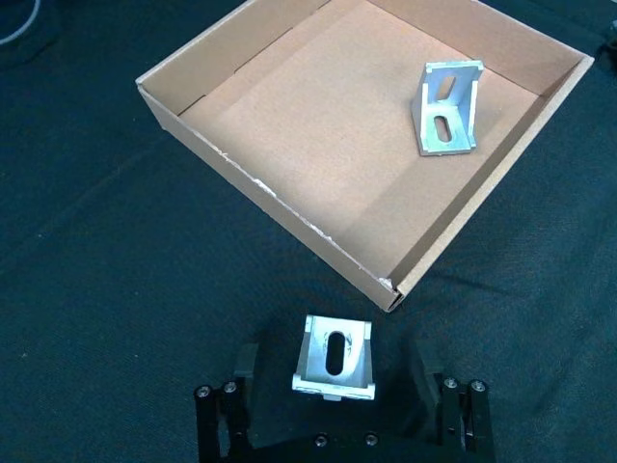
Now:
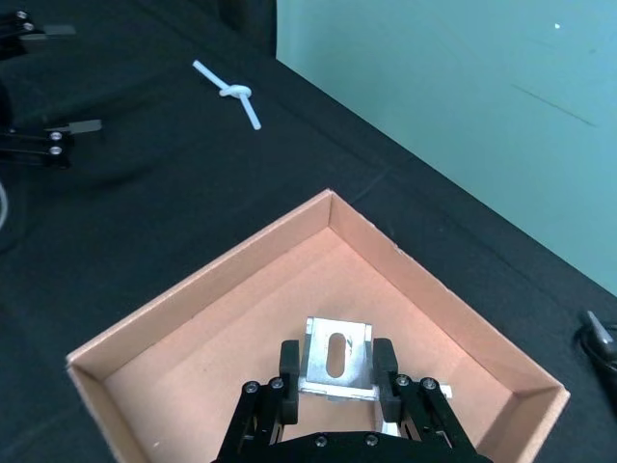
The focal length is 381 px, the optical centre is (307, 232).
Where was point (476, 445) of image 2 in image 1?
[506, 134]
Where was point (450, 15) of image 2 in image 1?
out of view
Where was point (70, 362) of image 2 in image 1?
[139, 84]
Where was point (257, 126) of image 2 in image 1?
out of view
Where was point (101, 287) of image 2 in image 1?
[146, 62]
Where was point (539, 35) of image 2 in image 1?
out of view
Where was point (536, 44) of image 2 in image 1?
out of view
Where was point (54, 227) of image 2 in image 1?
[86, 22]
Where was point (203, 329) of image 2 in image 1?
[247, 79]
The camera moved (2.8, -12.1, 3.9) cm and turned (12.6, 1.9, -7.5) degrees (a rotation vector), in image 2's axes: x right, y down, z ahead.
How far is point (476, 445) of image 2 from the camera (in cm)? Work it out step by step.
Match in image 1: (506, 134)
Lens distortion: small
With the camera's turn undone = (506, 134) rotated by (-12.6, -1.9, 7.5) degrees = (491, 245)
Shift in y = 245 - 445 = -200 px
Pixels from centre = 245 - 232 = 13 px
Depth = (focal length * move down - pixels from centre * move ahead) / shift = (381 * (-12.1) - 13 * 3.9) / (-200) = (-4610.1 - 50.7) / (-200) = -4660.8 / (-200) = 23.3 cm
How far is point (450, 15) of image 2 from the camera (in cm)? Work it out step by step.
Match in image 1: out of view, so can't triangulate
Depth ~ 56.9 cm
